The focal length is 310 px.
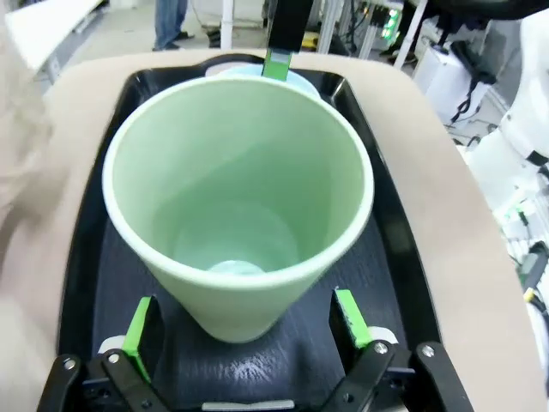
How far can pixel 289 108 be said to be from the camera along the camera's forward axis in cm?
12.5

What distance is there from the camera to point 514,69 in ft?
7.381

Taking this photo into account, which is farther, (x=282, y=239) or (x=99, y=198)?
(x=99, y=198)

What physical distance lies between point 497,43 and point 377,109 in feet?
11.224

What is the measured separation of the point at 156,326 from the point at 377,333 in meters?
0.093

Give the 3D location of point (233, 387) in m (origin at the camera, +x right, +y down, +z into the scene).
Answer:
(-0.024, 0.124, 0.197)

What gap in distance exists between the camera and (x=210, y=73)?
0.372 m

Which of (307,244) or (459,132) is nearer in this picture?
(307,244)

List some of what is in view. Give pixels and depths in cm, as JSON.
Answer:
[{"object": "green cup", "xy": [241, 207], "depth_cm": 18.1}]

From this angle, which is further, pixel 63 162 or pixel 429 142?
pixel 429 142

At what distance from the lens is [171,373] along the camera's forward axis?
0.197 metres

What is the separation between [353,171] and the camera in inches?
4.29

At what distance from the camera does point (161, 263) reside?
75mm

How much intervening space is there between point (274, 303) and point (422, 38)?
292.9 centimetres

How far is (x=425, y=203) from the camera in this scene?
316 mm

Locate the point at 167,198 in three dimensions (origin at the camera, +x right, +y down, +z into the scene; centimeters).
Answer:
(-4.7, -0.7, 14.0)

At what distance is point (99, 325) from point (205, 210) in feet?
0.447

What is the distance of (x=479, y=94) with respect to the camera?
1625mm
